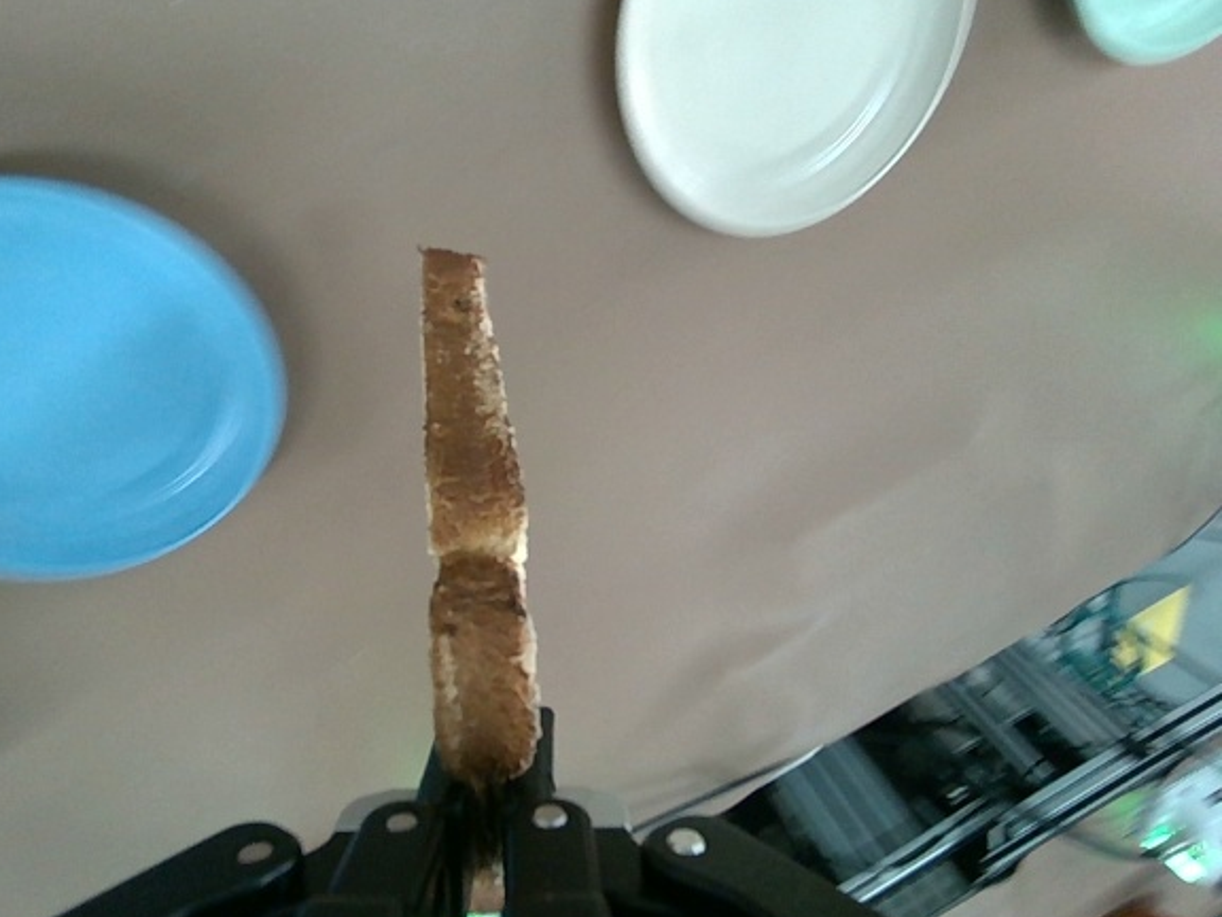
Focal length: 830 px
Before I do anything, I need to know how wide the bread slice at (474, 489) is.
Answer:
0.015 m
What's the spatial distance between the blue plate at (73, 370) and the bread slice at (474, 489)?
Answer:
0.331 m
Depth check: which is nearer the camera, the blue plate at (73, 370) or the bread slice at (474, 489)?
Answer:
The bread slice
